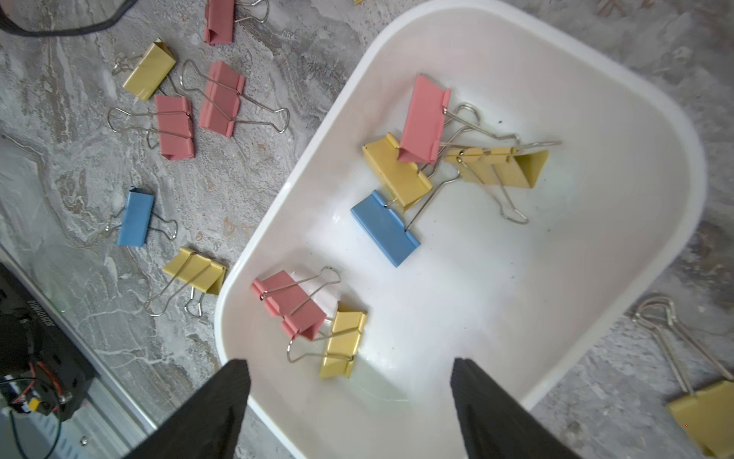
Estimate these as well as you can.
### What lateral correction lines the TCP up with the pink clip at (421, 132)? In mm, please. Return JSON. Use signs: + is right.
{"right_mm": 44}

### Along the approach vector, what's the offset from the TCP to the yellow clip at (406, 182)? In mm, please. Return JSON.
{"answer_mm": 107}

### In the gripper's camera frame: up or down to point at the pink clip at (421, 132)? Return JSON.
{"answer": "up"}

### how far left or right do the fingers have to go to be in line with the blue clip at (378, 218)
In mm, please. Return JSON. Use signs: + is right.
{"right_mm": 18}

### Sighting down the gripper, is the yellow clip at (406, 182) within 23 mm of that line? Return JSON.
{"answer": false}

